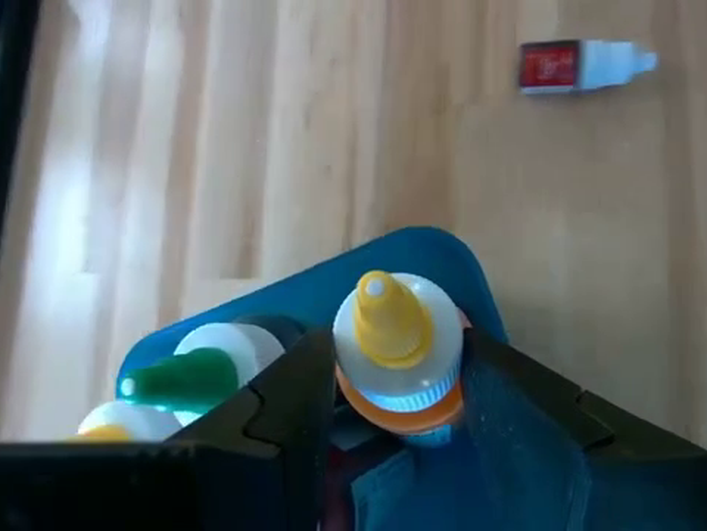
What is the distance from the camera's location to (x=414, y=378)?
3.77 inches

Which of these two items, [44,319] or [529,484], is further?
[44,319]

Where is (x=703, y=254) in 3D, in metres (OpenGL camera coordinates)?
(0.123, 0.004, -0.163)

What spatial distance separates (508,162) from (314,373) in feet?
0.478

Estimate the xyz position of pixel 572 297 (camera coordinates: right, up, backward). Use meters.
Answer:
(0.082, -0.012, -0.176)

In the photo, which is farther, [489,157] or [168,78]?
[168,78]

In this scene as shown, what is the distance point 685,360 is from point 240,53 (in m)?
0.245

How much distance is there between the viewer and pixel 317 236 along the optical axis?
0.219m

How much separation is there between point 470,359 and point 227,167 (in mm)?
185

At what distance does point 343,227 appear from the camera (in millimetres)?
214

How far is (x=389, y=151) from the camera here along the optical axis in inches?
8.40

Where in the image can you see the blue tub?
(442, 258)

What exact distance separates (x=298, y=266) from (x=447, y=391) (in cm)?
12.8

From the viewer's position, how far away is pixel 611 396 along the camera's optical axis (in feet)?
0.543

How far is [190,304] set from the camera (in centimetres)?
23.6

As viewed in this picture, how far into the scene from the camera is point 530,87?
189 mm

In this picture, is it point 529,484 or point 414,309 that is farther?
point 414,309

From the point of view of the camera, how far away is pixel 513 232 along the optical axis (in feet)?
0.616

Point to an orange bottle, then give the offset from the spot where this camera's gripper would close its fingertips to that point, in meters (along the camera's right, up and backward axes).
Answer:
(392, 354), offset (-0.005, 0.002, 0.014)
